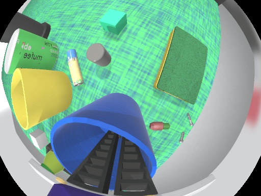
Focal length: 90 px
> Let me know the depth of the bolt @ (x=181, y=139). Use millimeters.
Estimated at 148 millimeters.
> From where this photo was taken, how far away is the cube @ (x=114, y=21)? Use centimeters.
9.2 centimeters, roughly.
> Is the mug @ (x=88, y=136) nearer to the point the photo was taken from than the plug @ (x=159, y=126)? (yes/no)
yes
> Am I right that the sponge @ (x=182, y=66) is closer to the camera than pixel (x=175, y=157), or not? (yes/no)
yes
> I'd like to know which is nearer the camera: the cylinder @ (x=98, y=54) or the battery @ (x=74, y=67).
The cylinder, I think.
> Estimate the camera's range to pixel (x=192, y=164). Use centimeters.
Depth: 130.8 centimeters.
